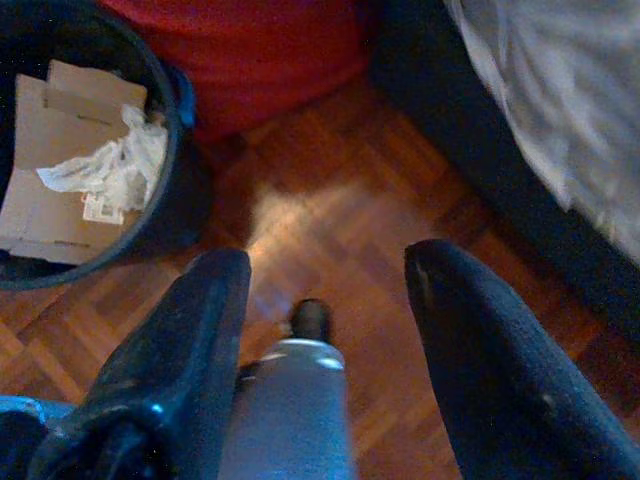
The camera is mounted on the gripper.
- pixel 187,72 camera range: 489 mm
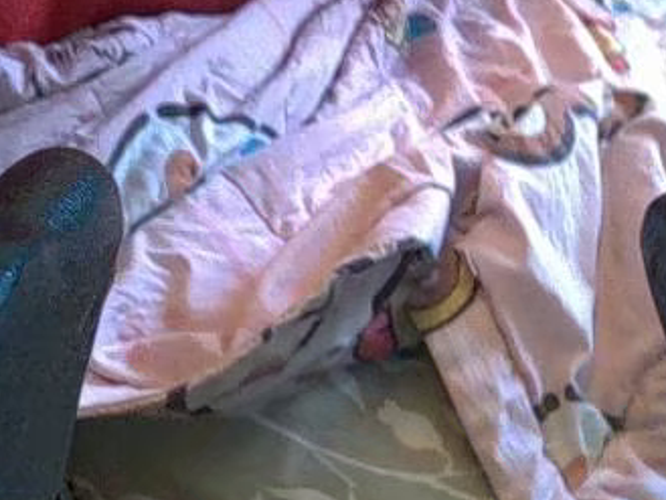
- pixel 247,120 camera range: 604 mm
